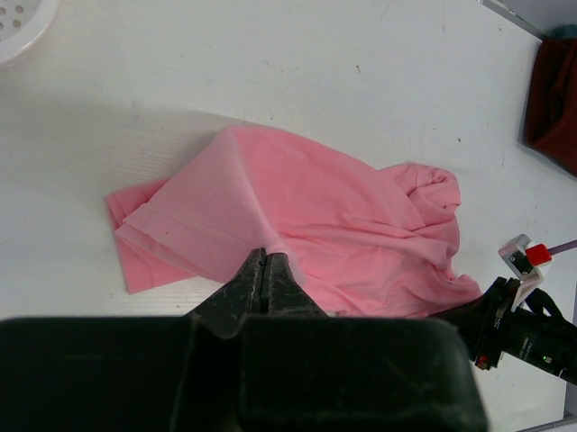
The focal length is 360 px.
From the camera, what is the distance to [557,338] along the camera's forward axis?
1.235 feet

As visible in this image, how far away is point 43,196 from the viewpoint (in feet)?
0.991

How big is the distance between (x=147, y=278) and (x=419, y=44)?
464mm

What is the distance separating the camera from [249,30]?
0.377 meters

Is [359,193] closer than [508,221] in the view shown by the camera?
Yes

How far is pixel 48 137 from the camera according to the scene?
0.302 meters

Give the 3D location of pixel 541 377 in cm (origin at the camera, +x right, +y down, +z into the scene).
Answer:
(49.0, 29.9, 66.0)

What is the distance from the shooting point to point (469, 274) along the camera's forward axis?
21.87 inches

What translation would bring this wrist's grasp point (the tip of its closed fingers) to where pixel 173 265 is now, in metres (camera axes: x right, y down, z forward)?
(-0.094, 0.026, 0.176)

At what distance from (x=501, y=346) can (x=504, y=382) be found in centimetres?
28.0

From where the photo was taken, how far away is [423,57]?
19.36 inches

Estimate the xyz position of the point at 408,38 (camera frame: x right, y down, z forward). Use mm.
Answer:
(173, -247, 478)

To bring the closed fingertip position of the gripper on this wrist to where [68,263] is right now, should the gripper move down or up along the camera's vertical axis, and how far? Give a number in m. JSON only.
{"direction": "down", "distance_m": 0.022}

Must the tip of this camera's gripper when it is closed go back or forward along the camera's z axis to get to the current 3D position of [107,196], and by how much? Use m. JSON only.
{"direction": "forward", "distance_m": 0.173}

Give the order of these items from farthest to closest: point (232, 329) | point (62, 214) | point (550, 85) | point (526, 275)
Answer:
point (550, 85), point (526, 275), point (62, 214), point (232, 329)

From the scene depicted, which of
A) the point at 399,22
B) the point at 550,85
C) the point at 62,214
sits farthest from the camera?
the point at 550,85

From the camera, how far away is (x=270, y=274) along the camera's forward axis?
11.3 centimetres

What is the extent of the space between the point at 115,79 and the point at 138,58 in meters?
0.030

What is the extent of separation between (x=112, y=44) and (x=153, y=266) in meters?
0.210

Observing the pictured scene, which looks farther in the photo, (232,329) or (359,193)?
(359,193)

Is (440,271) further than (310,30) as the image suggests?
Yes

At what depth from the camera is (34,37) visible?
22.5cm

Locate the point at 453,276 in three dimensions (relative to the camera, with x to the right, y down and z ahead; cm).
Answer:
(24.8, 8.3, 50.9)

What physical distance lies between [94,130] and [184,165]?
8.5 centimetres

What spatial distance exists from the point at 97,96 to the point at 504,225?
61.8cm

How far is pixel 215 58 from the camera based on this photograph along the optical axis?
36.3 centimetres

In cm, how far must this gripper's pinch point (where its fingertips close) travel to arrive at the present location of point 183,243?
16.2
